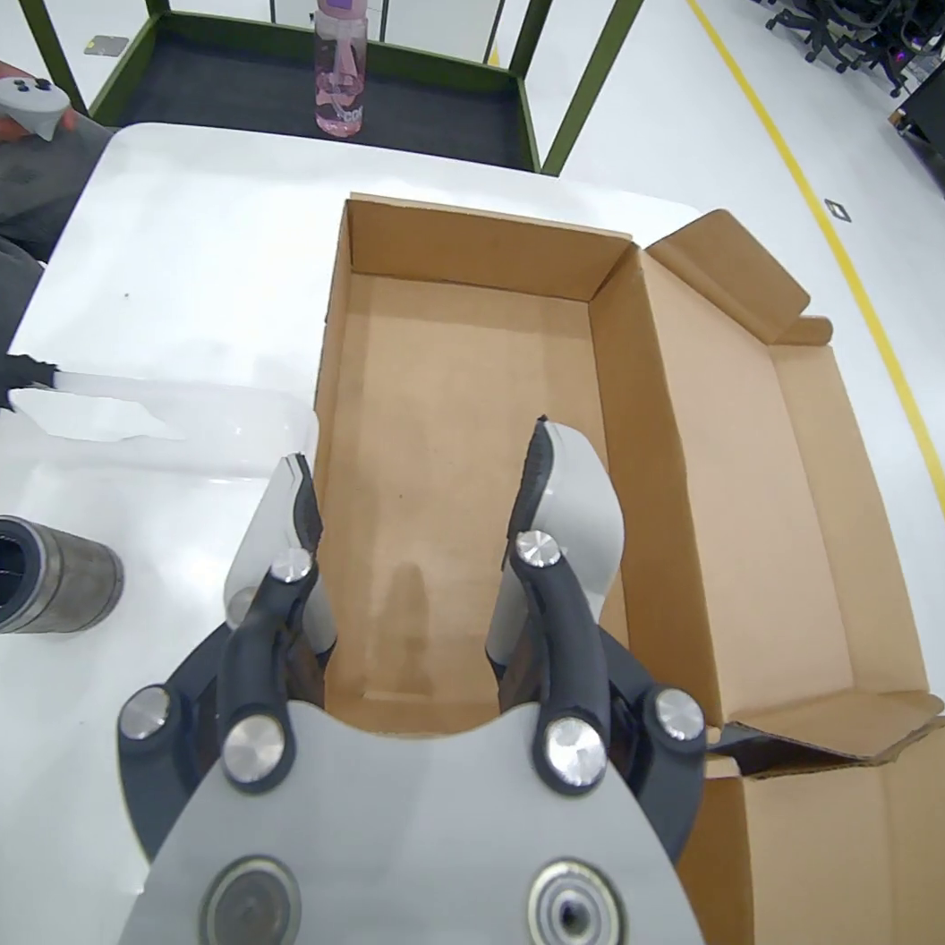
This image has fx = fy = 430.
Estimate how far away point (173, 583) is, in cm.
25.2
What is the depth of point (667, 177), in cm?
151.4
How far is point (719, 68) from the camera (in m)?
2.031
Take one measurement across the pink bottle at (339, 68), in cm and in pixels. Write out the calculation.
Actual size ≈ 7.3 cm
Edge pixels: (315, 68), (364, 68)
Size in the image = 364 − 315 = 49 px
